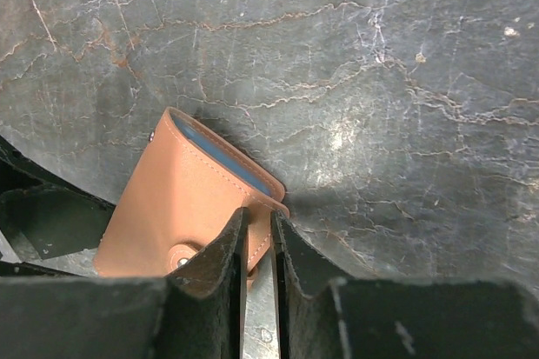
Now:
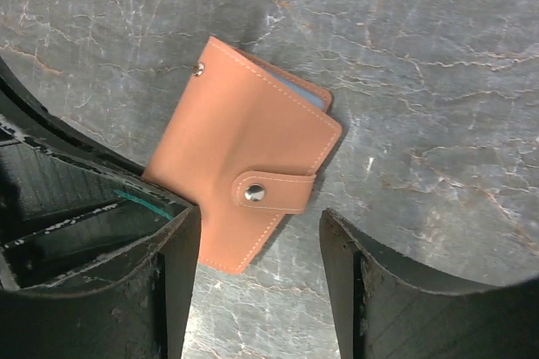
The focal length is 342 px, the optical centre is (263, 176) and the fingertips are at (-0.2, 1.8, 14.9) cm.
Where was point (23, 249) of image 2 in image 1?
out of view
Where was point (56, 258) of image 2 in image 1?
out of view
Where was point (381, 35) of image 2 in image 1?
[212, 86]
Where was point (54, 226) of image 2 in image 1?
out of view
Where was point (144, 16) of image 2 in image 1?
[59, 107]
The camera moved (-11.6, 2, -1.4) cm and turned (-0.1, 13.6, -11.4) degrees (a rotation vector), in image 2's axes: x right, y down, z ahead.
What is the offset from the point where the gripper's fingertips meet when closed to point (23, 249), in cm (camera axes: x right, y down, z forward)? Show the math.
In image 1: out of view, so can't triangulate
Depth by eye ≈ 13.5 cm
Right of the camera ≈ -9.6 cm
Down from the camera ≈ 3.0 cm
From the fingertips = (right, down, depth) - fingertips = (-9.6, 3.0, 13.5) - (-0.2, 1.8, 14.9) = (-9.4, 1.2, -1.4) cm
If I closed now, would that point be between the fingertips? no
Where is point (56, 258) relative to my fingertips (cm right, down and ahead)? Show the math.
In image 1: out of view, so can't triangulate
Depth by eye ≈ 14.6 cm
Right of the camera ≈ -9.0 cm
Down from the camera ≈ 3.6 cm
From the fingertips = (right, down, depth) - fingertips = (-9.0, 3.6, 14.6) - (-0.2, 1.8, 14.9) = (-8.8, 1.8, -0.3) cm
If I closed now, would that point be between the fingertips? no
